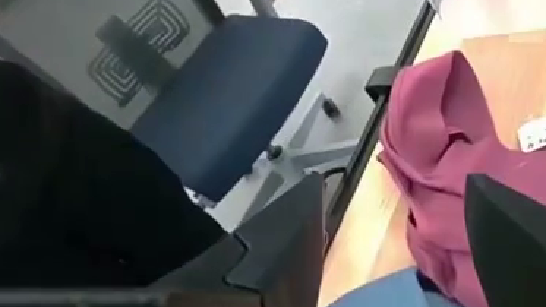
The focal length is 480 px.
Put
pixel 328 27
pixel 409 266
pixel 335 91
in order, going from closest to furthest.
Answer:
1. pixel 409 266
2. pixel 335 91
3. pixel 328 27

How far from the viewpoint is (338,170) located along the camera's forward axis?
0.437 m

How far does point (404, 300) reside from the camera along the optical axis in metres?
0.294

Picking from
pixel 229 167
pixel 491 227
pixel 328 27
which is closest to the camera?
pixel 491 227

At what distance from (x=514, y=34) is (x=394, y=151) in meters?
0.177

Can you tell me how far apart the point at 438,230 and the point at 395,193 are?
0.079 m

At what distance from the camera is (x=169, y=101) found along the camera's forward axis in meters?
1.364

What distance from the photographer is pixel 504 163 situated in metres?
0.325

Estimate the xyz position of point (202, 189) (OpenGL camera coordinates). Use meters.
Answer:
(-0.150, -0.077, -1.096)

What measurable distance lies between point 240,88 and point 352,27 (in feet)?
3.217

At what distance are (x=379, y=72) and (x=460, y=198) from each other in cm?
20.2

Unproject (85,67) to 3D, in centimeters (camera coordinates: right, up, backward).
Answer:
(-48.1, 22.6, -130.2)

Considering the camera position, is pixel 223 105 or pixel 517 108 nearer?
pixel 517 108

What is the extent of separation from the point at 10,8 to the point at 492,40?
45.16 inches

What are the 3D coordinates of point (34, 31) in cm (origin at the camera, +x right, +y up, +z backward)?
(-57.3, 30.1, -122.4)

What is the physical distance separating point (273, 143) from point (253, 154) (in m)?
0.405

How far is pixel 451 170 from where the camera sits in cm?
33.4

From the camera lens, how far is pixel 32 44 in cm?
122.6

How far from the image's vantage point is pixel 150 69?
1.402 m

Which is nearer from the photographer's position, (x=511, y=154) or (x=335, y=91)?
(x=511, y=154)

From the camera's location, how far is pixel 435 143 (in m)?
0.364

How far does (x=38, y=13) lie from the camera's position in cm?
122.0
